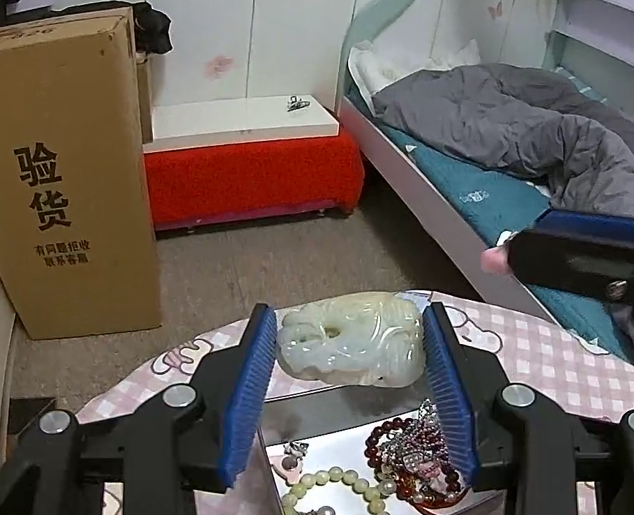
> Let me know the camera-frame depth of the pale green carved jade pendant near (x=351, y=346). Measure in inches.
4.7 inches
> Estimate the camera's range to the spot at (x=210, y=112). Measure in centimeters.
143.8 centimeters
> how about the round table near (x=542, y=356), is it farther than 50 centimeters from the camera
No
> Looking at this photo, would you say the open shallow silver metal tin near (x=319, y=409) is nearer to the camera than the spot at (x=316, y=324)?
No
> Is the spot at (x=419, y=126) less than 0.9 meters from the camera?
No
